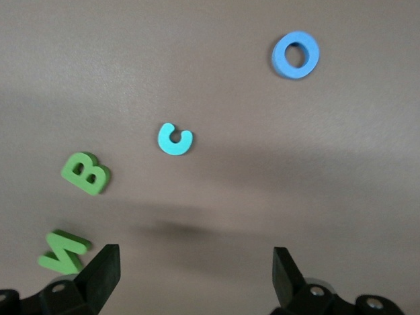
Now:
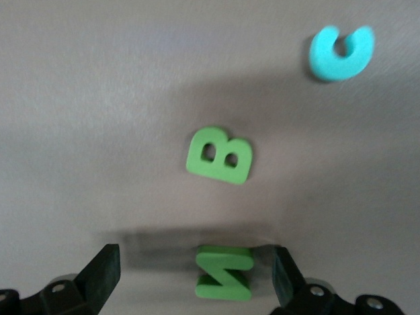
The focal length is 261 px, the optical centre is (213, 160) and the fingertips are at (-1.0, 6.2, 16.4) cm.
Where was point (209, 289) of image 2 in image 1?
[51, 261]
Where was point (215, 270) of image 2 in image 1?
[57, 248]
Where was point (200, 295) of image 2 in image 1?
[41, 264]
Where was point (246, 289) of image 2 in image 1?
[74, 268]
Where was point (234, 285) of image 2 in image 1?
[67, 263]
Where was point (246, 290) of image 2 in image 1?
[75, 268]
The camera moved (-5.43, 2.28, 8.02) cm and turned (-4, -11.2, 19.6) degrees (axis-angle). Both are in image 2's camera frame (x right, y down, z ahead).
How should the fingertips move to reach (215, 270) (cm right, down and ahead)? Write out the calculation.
In image 1: (57, 248)
Lens distortion: small
Without the rotation = (57, 248) rotated by (4, 11.2, -19.6) degrees = (152, 257)
Shift in x = 152 - 215 = -63 px
Pixels from centre = 152 - 213 = -61 px
Depth = (focal length * move right - pixels from centre * move ahead) / shift = (261 * (-5.43) - (-61) * 8.02) / (-63) = (-1417.23 - (-489.22)) / (-63) = -928.01 / (-63) = 14.7 cm
Right of the camera = (x - centre x) * depth / focal length = (215 - 213) * 14.7 / 261 = 0.1 cm
Down from the camera = (y - centre y) * depth / focal length = (270 - 160) * 14.7 / 261 = 6.2 cm
Offset = (right, down, depth) - fingertips = (0.1, 6.2, 14.7) - (-1.0, 6.2, 16.4) = (1.1, 0.0, -1.7) cm
Would the fingertips close on that exact spot? yes
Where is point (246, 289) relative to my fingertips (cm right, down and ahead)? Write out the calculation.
In image 1: (74, 268)
Lens distortion: small
Without the rotation = (74, 268) rotated by (4, 11.2, -19.6) degrees = (172, 269)
Shift in x = 172 - 246 = -74 px
Pixels from centre = 172 - 213 = -41 px
Depth = (focal length * move right - pixels from centre * move ahead) / shift = (261 * (-5.43) - (-41) * 8.02) / (-74) = (-1417.23 - (-328.82)) / (-74) = -1088.41 / (-74) = 14.7 cm
Right of the camera = (x - centre x) * depth / focal length = (246 - 213) * 14.7 / 261 = 1.9 cm
Down from the camera = (y - centre y) * depth / focal length = (289 - 160) * 14.7 / 261 = 7.3 cm
Offset = (right, down, depth) - fingertips = (1.9, 7.3, 14.7) - (-1.0, 6.2, 16.4) = (2.9, 1.1, -1.7) cm
Would the fingertips close on that exact spot? maybe
